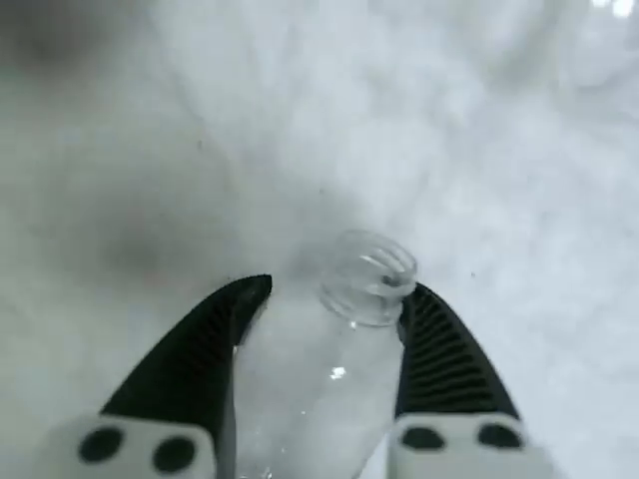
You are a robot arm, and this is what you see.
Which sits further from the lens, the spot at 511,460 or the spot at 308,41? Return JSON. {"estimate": "spot at 308,41"}
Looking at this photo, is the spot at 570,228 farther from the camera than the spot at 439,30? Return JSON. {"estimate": true}
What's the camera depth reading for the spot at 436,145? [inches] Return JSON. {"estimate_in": 4.8}
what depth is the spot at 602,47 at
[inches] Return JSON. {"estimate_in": 4.4}
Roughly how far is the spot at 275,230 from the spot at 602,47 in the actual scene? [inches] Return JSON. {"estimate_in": 3.8}
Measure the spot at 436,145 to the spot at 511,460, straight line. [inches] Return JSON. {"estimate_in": 3.1}
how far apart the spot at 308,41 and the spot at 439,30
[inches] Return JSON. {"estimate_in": 1.3}
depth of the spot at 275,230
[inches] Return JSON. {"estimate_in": 5.2}
